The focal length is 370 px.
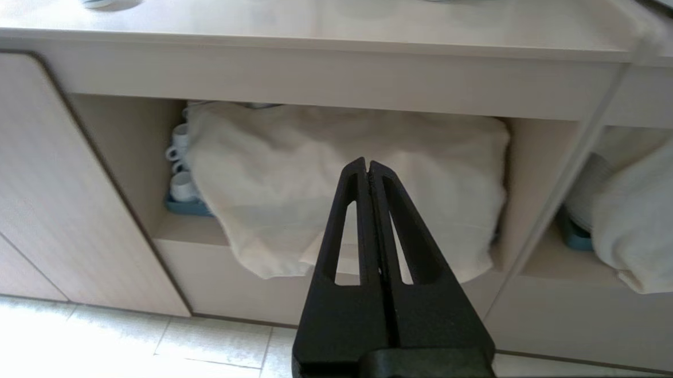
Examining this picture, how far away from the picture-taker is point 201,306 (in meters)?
1.09

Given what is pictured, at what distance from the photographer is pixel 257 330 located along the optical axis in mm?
1118

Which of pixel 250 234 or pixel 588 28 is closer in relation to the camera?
pixel 588 28

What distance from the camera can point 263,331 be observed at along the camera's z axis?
3.659 feet

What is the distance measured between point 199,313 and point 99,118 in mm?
668

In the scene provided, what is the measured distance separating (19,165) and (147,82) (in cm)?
39.1

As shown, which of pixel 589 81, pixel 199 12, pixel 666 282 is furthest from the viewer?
pixel 666 282

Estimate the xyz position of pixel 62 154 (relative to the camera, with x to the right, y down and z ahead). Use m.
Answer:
(-0.511, -0.065, 0.691)

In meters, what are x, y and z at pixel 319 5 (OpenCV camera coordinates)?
(-0.027, -0.283, 0.575)

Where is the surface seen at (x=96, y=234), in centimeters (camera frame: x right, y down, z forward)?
(-56.2, 10.6, 86.8)

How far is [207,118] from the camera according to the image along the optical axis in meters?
0.86

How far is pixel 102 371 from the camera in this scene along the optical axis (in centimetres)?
105.4

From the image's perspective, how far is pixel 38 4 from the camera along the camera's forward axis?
0.60 m

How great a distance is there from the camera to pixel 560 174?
1.950 ft

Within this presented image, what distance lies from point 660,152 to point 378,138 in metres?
0.50

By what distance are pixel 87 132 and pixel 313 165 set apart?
41.9 cm

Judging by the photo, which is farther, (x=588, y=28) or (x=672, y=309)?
(x=672, y=309)

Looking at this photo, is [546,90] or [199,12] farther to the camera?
[199,12]

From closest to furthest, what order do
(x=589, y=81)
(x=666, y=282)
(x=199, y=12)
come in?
(x=589, y=81)
(x=199, y=12)
(x=666, y=282)

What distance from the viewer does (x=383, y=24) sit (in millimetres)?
513

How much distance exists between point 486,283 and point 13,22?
3.183ft

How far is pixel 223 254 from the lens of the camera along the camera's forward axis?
2.873ft

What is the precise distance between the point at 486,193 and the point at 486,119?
0.537ft
